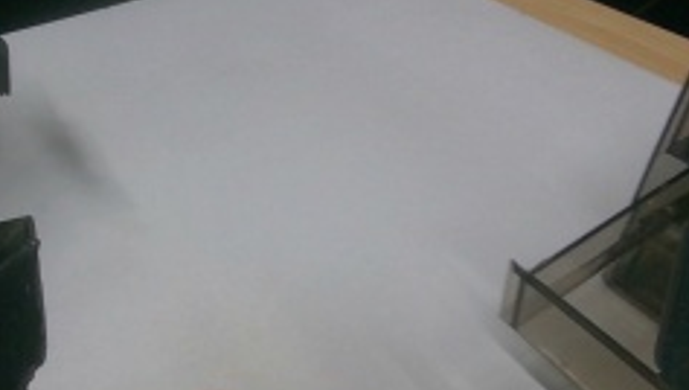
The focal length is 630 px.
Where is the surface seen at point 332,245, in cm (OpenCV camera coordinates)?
(-0.6, 2.4, 29.4)

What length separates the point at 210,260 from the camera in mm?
285

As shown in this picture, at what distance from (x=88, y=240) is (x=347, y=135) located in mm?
152

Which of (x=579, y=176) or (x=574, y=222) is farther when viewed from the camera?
(x=579, y=176)

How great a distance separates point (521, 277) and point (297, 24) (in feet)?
1.033

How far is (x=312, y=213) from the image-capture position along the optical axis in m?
0.311

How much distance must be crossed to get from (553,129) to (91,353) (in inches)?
10.66

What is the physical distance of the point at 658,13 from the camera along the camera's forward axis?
1482 mm

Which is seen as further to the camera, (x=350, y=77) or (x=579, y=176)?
(x=350, y=77)

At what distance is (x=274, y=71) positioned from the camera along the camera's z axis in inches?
16.30

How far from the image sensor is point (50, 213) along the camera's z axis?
0.304m

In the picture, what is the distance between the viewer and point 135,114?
37.3cm

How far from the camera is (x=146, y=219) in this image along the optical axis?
0.303 m

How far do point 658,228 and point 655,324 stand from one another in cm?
4.8

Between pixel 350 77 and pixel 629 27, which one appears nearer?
pixel 350 77

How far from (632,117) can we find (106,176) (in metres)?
0.297

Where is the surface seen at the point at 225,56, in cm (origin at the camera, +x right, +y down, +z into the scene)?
(-8.2, -9.4, 42.9)

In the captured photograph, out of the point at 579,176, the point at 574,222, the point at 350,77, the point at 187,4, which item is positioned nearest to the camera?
the point at 574,222

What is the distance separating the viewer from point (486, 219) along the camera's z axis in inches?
12.24

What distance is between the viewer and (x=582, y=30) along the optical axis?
500 mm

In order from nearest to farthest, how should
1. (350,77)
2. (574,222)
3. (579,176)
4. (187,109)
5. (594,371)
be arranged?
(594,371)
(574,222)
(579,176)
(187,109)
(350,77)

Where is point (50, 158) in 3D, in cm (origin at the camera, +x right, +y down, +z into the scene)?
(-16.4, -2.0, 33.8)

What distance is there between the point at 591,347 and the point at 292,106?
9.39 inches
